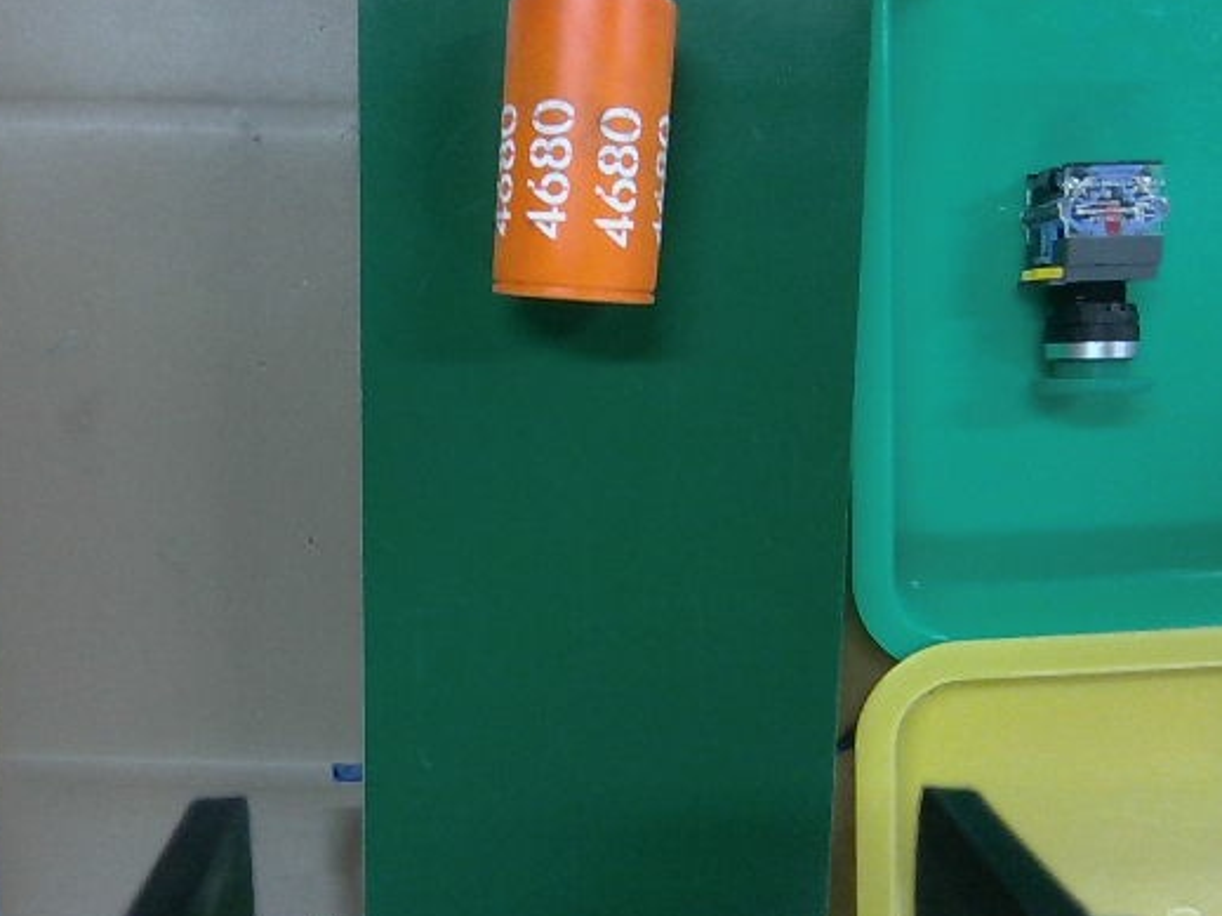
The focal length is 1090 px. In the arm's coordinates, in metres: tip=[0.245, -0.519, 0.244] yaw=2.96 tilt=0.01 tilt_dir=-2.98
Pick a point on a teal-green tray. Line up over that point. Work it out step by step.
Teal-green tray: at (1060, 22)
Where the gripper would land: (535, 564)
Offset right in the image ≈ 0.187 m
Offset up in the image ≈ 0.176 m
Image right, in the arm's axes = (cos(yaw), sin(yaw)) = (cos(2.96), sin(2.96)) = (-0.984, 0.181)
Image up, in the arm's axes = (-sin(yaw), cos(yaw)) = (-0.181, -0.984)
Move = offset right * image right + offset up * image up = 0.187 * (-0.984, 0.181) + 0.176 * (-0.181, -0.984) = (-0.216, -0.139) m
New position = tip + move = (0.245, -0.519) + (-0.216, -0.139) = (0.029, -0.658) m
Length of the move = sqrt((-0.216)^2 + (-0.139)^2) = 0.257 m
Lined up already (within 0.02 m)? 0.257 >= 0.02, so no
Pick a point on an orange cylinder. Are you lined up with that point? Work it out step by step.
Orange cylinder: at (582, 142)
Where the gripper would land: (535, 564)
Offset right in the image ≈ 0.012 m
Offset up in the image ≈ 0.121 m
Image right, in the arm's axes = (cos(yaw), sin(yaw)) = (cos(2.96), sin(2.96)) = (-0.984, 0.181)
Image up, in the arm's axes = (-sin(yaw), cos(yaw)) = (-0.181, -0.984)
Move = offset right * image right + offset up * image up = 0.012 * (-0.984, 0.181) + 0.121 * (-0.181, -0.984) = (-0.034, -0.117) m
New position = tip + move = (0.245, -0.519) + (-0.034, -0.117) = (0.211, -0.636) m
Length of the move = sqrt((-0.034)^2 + (-0.117)^2) = 0.122 m
Lined up (within 0.02 m)? 0.122 >= 0.02, so no
